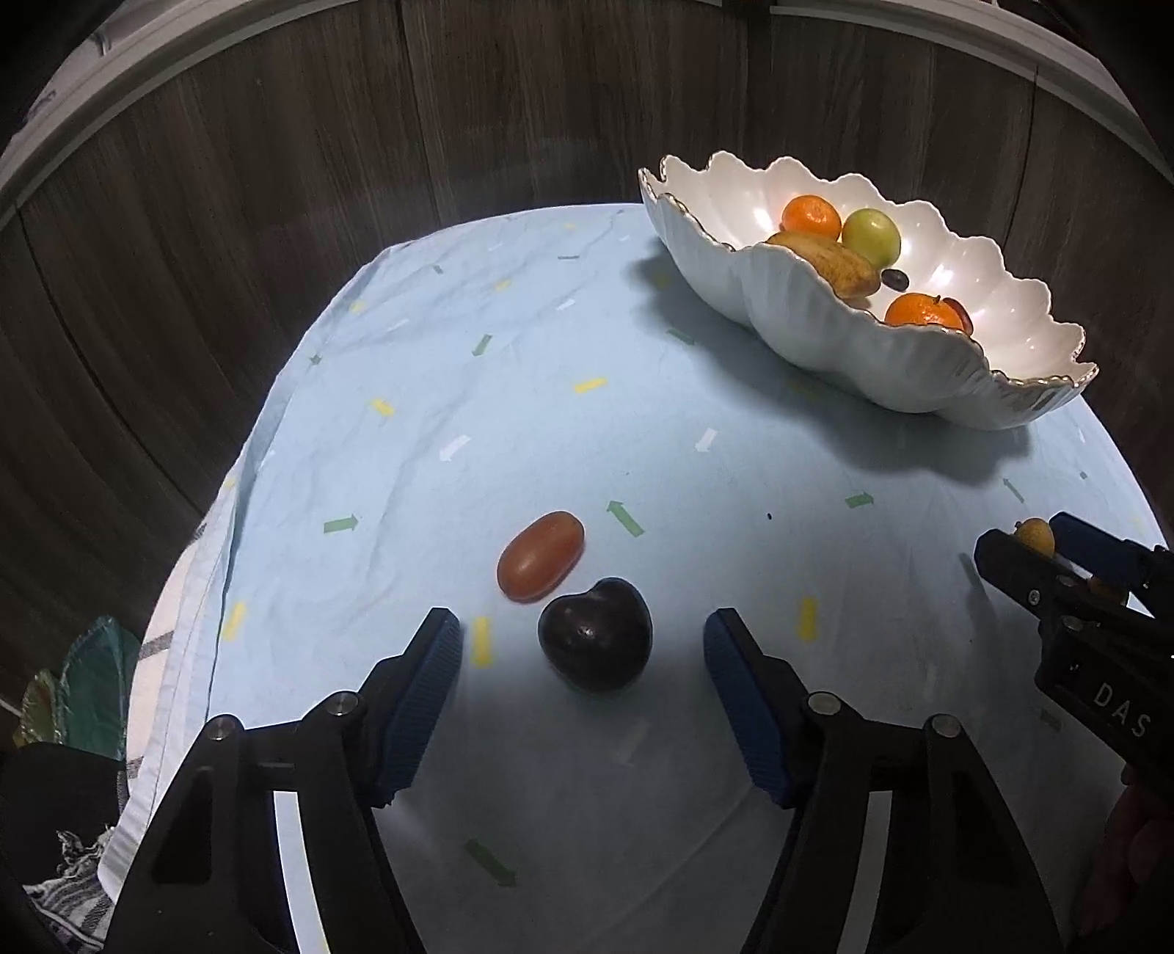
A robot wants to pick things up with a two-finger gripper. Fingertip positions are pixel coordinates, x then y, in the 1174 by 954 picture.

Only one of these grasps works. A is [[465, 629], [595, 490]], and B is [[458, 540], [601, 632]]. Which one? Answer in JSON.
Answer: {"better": "A", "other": "blocked"}

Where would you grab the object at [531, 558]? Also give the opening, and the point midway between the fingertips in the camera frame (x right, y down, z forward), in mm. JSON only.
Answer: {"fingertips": [[459, 636], [605, 487]], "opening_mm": 67, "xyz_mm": [-13, 18, 135]}

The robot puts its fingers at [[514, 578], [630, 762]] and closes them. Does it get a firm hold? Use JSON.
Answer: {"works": false, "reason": "blocked"}

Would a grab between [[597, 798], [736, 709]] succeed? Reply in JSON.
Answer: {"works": false, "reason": "misses"}

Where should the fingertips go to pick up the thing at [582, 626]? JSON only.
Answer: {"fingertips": [[503, 642], [690, 646]]}

